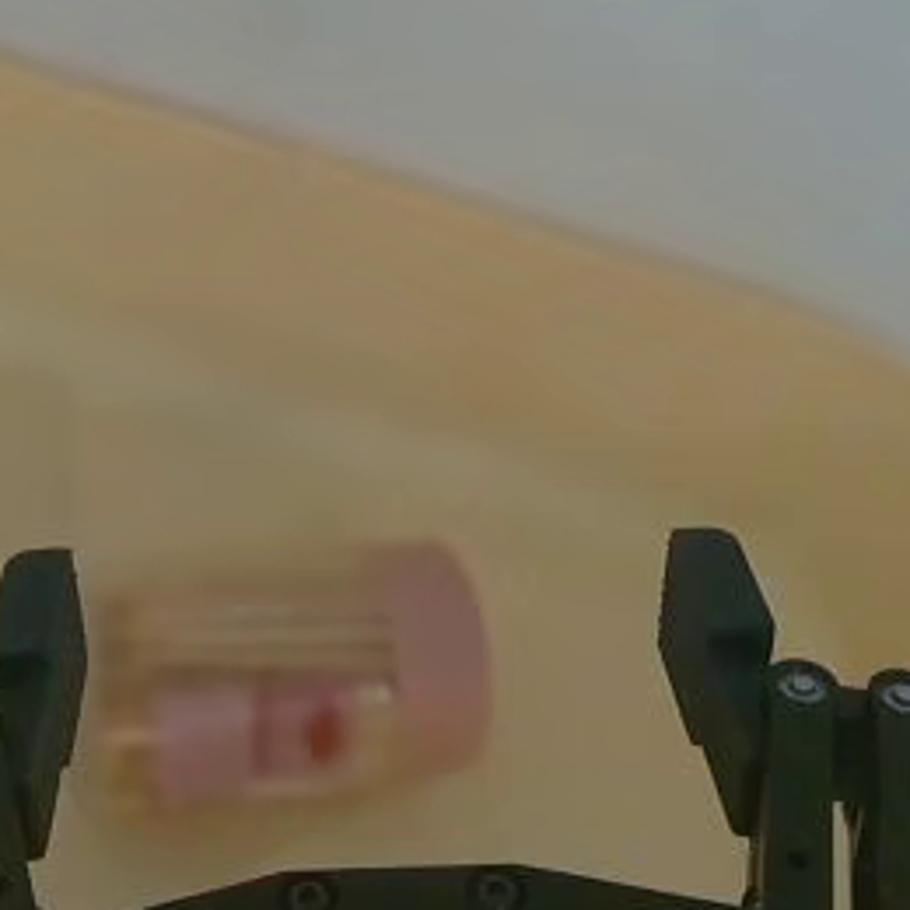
Q: How long is it, the small bottle at pixel (295,694)?
A: 8.5 cm B: 4.3 cm
A: A: 8.5 cm
Q: Estimate the small bottle at pixel (295,694)'s real width, not how big it looks in the image.
A: 4.9 cm B: 2.6 cm
A: A: 4.9 cm
